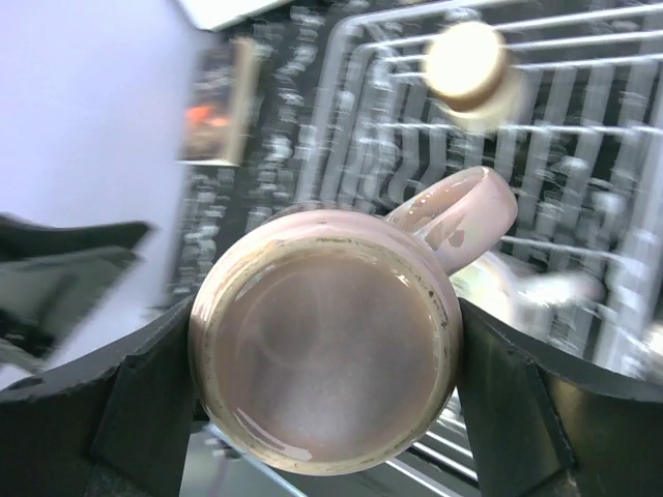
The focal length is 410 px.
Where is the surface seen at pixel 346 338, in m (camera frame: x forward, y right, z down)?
(0.116, 0.003, 0.024)

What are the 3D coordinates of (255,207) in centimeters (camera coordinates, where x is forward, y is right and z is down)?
(65.4, -12.9, -7.3)

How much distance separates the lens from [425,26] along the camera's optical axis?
0.500m

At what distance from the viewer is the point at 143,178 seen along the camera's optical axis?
73.6 cm

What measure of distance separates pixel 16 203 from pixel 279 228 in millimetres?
678

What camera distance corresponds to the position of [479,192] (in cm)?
15.2

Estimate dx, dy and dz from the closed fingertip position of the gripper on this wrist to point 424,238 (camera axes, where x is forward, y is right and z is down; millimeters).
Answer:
(1, 35, -25)

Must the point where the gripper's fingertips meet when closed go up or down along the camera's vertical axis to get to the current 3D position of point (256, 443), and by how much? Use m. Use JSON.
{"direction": "down", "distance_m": 0.036}

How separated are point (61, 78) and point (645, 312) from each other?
2.641ft

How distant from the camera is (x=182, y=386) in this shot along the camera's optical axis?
111mm

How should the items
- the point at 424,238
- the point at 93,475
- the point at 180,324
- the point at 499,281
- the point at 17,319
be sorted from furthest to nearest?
1. the point at 499,281
2. the point at 17,319
3. the point at 424,238
4. the point at 180,324
5. the point at 93,475

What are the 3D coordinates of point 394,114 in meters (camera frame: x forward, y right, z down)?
(0.512, 0.074, -0.175)

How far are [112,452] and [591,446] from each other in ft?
0.276

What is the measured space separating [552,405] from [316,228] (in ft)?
0.224

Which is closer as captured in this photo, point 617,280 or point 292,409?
point 292,409

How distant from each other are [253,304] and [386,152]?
432mm

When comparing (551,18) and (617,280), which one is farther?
(551,18)

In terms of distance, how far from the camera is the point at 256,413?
11.8cm

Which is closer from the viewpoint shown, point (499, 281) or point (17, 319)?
point (17, 319)

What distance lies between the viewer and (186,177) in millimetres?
784

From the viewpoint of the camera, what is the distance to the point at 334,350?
0.117 meters

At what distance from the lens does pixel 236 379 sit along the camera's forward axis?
11.7 centimetres

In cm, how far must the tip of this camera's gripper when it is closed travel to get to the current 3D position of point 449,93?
27.8

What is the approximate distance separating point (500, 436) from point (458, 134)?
413mm

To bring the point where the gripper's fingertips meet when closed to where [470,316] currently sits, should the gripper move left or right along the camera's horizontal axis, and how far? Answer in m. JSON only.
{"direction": "right", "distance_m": 0.042}

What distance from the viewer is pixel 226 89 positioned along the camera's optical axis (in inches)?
27.44

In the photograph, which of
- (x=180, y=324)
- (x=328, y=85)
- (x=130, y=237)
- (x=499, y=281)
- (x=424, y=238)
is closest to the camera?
(x=180, y=324)
